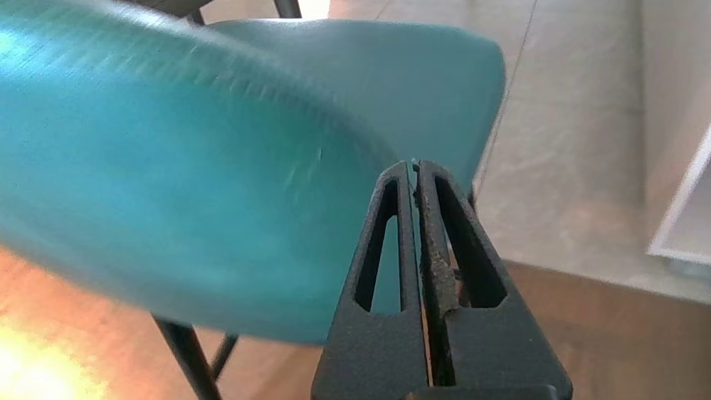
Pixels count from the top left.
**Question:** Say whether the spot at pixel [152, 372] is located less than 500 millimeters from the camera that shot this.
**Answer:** no

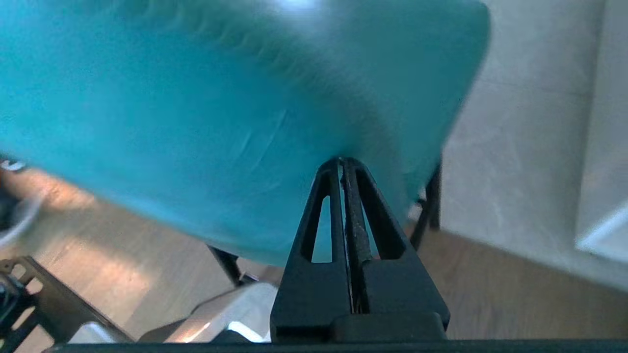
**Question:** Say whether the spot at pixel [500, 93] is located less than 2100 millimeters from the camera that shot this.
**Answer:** yes

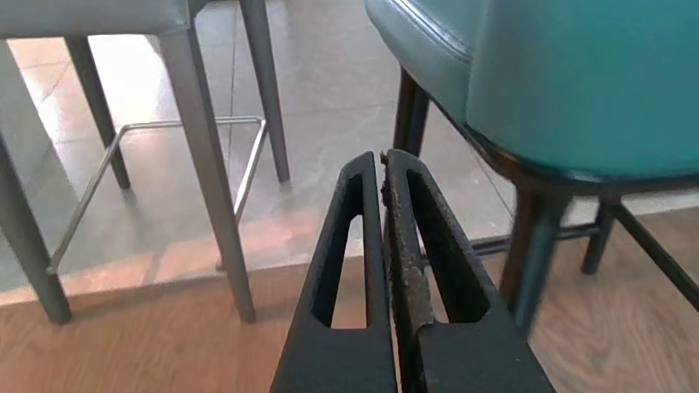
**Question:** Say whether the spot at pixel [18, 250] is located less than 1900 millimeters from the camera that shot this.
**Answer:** yes

